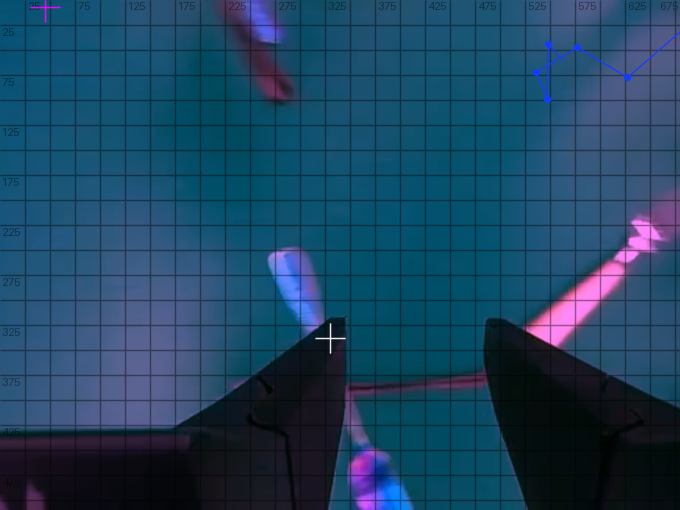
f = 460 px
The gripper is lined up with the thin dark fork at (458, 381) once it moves 4.0 cm right and 11.0 cm down.
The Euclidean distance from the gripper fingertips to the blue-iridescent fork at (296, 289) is 16.5 cm.
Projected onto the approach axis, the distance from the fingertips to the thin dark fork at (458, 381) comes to 14.1 cm.
